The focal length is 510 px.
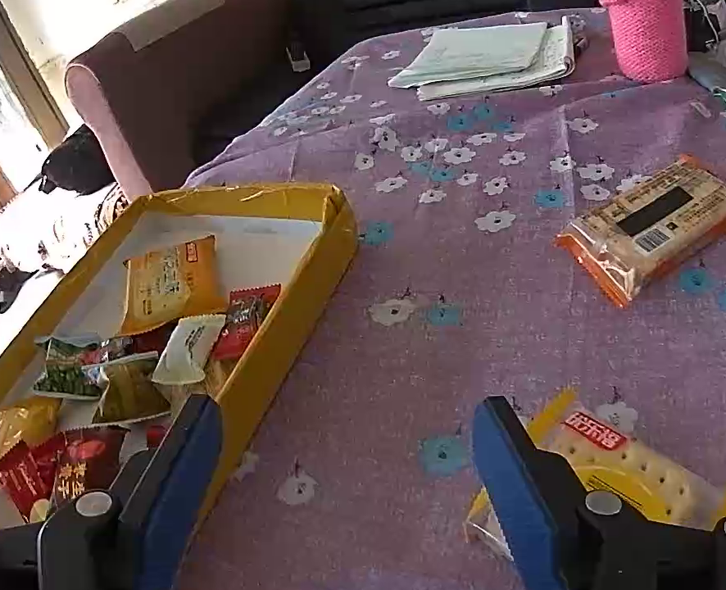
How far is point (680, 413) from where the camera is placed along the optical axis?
195 millimetres

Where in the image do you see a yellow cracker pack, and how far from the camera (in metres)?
(633,472), 0.170 metres

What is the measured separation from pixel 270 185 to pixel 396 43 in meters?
0.451

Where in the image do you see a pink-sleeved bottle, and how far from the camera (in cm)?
(642, 13), 35.4 cm

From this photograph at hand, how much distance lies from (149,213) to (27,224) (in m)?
2.070

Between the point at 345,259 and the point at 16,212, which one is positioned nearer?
the point at 345,259

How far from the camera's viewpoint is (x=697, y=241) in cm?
24.6

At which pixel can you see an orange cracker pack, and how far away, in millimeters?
(654, 222), 256 millimeters

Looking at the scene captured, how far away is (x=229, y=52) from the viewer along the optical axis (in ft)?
4.934

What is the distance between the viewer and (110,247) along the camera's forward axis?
0.415m

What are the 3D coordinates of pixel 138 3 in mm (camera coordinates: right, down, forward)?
(-1144, -1486, 2082)

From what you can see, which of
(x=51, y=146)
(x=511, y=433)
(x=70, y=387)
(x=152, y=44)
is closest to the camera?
(x=511, y=433)

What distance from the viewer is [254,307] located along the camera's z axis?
0.317m

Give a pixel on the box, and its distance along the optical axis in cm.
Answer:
[306, 300], 30.0 cm

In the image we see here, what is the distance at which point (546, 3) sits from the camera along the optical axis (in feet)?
3.887

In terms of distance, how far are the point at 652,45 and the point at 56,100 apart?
353.7 centimetres

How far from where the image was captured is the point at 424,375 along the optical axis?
0.263m

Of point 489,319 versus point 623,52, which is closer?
point 489,319

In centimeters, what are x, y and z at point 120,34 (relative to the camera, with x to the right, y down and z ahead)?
(-69.4, -74.6, 119.1)

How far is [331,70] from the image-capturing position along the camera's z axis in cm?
67.0

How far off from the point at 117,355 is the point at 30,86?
11.070 feet
